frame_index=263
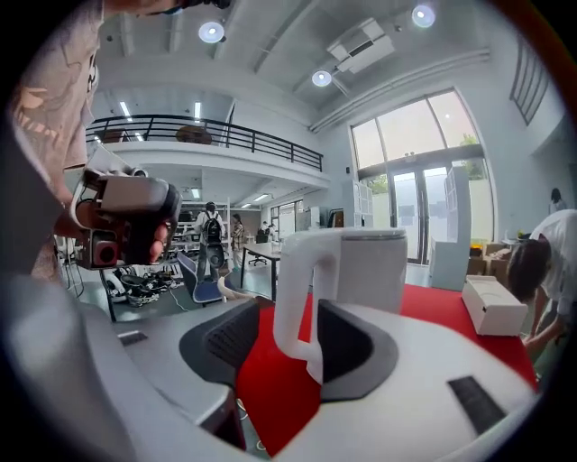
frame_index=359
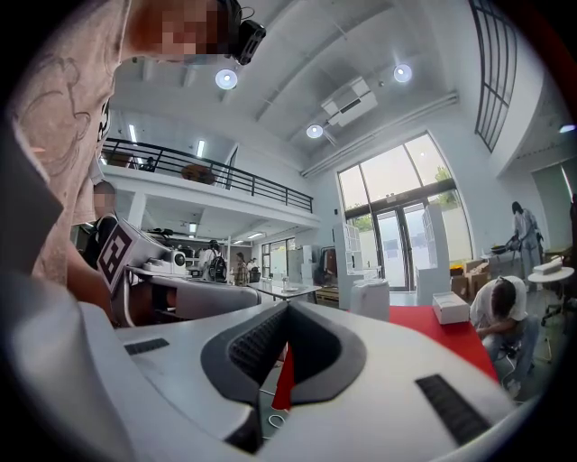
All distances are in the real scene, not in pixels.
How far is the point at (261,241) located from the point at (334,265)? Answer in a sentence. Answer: As the crow flies, the point at (261,241) to the point at (334,265) is 13.3 ft.
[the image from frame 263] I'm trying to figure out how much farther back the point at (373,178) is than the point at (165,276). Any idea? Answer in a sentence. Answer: The range offset of the point at (373,178) beyond the point at (165,276) is 4.9 ft.
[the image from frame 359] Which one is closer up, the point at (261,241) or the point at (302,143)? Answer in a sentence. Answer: Of the point at (261,241) and the point at (302,143), nearest the camera position is the point at (302,143).
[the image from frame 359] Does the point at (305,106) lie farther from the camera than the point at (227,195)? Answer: yep
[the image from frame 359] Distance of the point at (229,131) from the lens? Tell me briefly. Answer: The point at (229,131) is at a depth of 11.8 ft.
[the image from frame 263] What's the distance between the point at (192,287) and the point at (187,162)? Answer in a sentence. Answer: From the point at (192,287) to the point at (187,162) it is 8.7 ft.
